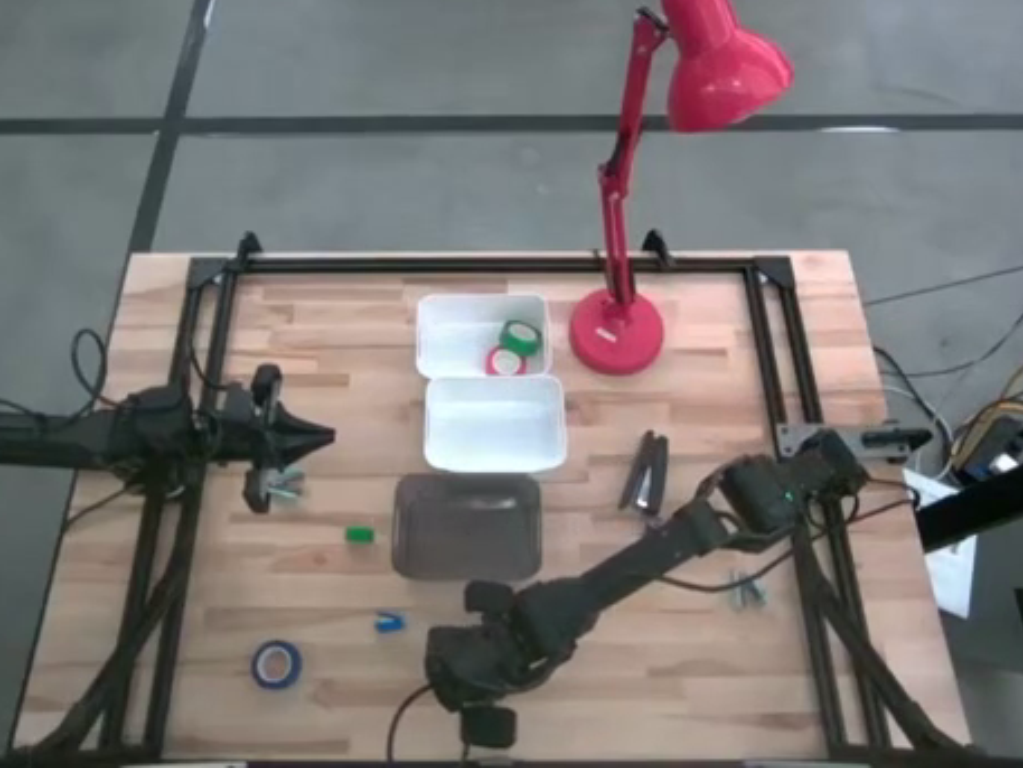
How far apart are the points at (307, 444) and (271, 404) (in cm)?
8.0
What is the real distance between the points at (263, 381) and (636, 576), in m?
0.506
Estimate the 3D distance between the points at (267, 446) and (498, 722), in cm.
41.6
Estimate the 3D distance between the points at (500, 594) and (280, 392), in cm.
38.9
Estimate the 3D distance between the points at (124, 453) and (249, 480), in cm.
16.1
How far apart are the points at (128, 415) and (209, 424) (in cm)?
9.9
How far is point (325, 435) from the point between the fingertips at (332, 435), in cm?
1.0
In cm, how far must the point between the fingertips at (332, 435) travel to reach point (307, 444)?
3.3
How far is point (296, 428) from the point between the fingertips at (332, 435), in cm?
4.5
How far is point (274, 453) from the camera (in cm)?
84.7
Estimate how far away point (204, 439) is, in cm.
85.6
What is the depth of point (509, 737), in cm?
80.5
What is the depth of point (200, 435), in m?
0.857
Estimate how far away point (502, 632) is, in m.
0.736
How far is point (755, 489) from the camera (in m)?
0.711
